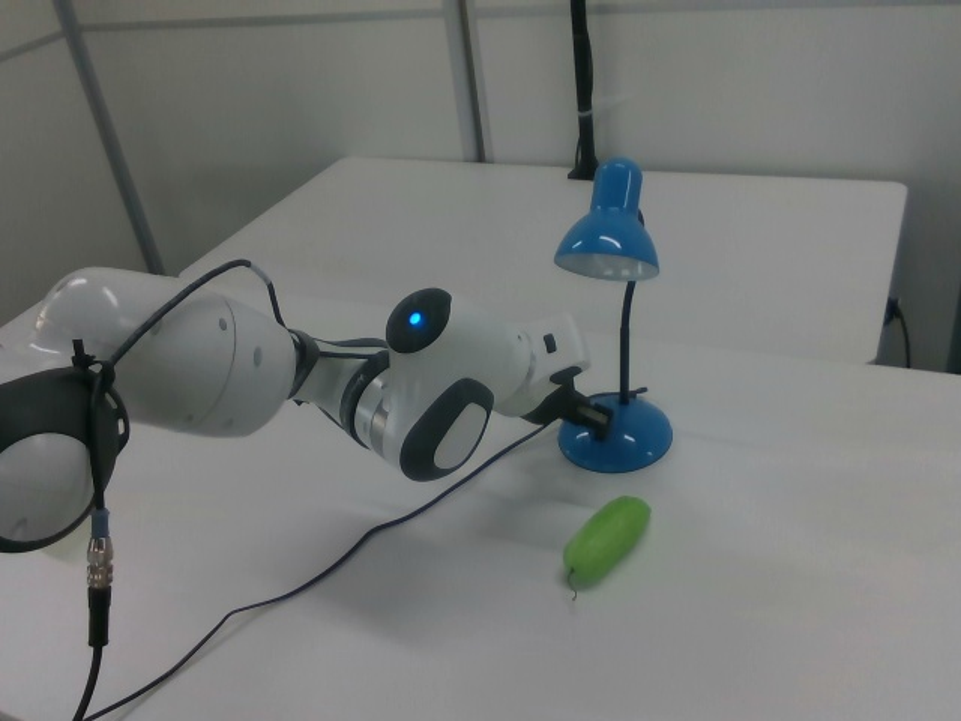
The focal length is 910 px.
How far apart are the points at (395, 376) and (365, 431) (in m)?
0.07
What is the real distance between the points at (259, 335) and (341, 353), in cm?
21.9
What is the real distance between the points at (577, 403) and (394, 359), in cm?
23.9
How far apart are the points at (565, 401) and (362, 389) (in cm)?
22.0
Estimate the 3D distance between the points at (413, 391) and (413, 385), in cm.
0.6
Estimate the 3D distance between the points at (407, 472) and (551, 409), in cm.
18.6
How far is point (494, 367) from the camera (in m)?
0.85
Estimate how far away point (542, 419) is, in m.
0.96
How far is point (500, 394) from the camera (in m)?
0.89
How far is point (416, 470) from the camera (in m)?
0.84
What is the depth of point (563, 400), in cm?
95.8
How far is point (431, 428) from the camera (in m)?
0.83
